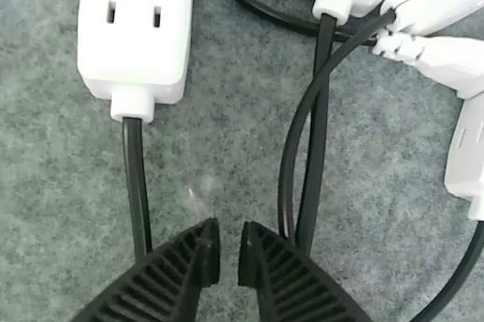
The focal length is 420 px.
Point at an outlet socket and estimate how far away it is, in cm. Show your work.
Location: (135, 21)
Endpoints: (78, 26), (190, 33)
Span in the image = sqrt((190 - 78)**2 + (33 - 26)**2) = 112 px
True span ~ 3.0 cm
Distance from the camera = focal length * true span / span in the image = 420 * 3.0 / 112 = 11.2 cm
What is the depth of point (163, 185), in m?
0.136
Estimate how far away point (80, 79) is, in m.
0.134
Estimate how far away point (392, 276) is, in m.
0.146
